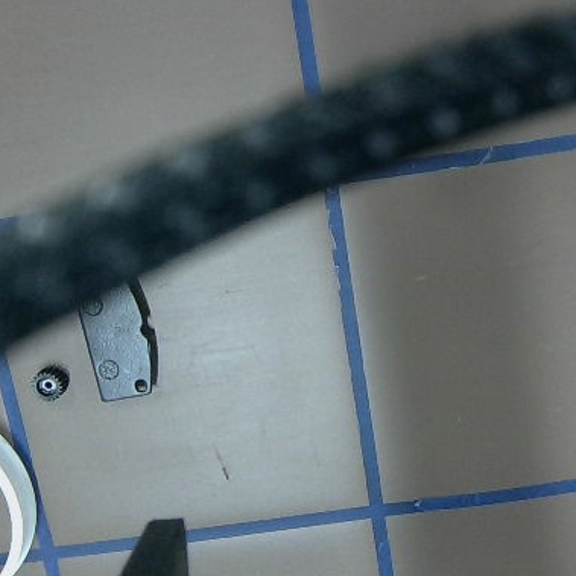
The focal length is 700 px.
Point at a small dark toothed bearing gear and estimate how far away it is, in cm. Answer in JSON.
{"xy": [50, 382], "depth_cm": 47.9}
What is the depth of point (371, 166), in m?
0.12
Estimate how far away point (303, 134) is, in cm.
11.6
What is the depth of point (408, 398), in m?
0.49
